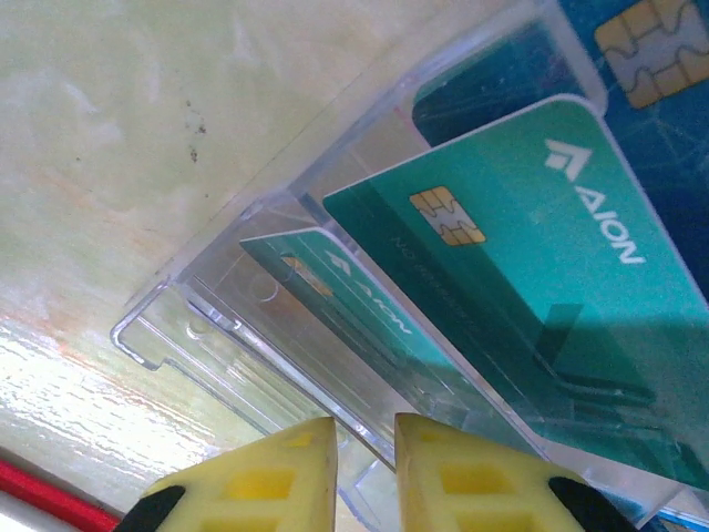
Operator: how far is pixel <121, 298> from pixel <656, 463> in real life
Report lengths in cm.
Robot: 13.5 centimetres
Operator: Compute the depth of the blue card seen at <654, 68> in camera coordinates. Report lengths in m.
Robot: 0.046 metres
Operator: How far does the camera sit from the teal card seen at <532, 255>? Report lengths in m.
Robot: 0.059 metres
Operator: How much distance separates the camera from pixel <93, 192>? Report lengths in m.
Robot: 0.115 metres
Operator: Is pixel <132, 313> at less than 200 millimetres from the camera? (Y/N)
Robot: Y
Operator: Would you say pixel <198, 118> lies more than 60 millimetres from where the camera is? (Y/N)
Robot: Y
